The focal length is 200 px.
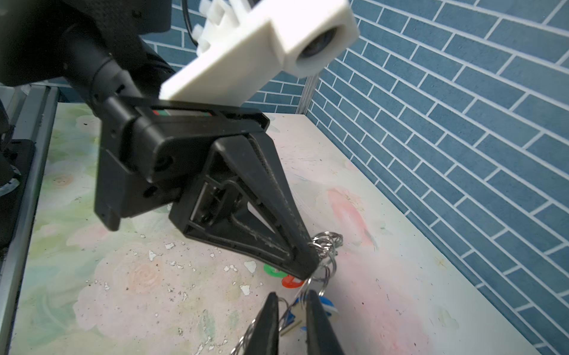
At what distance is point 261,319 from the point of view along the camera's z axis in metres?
0.069

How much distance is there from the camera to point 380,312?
1.080 feet

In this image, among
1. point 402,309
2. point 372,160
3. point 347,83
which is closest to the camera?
point 402,309

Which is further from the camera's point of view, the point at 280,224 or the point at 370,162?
the point at 370,162

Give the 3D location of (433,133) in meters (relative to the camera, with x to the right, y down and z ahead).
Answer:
(0.379, -0.105, 0.506)

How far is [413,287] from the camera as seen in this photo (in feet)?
1.270

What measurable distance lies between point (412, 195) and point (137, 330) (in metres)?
0.640

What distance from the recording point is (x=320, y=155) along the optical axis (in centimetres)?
64.6

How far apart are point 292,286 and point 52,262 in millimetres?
311

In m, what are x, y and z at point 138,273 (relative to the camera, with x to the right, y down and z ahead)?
(-0.194, 0.120, 0.268)

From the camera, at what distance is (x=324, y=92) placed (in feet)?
2.595

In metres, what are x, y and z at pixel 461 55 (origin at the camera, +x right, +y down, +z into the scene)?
(0.394, -0.255, 0.448)

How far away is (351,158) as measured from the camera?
721 mm

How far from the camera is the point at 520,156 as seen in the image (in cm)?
38.6

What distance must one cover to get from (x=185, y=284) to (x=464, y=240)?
0.607 meters

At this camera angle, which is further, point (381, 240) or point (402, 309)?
point (381, 240)

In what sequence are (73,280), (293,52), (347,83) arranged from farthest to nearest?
(347,83) > (73,280) > (293,52)

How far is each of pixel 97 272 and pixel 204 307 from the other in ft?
0.459

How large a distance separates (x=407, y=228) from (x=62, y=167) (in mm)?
726

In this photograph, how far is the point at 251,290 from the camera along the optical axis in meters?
0.294

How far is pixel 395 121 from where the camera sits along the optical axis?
580mm
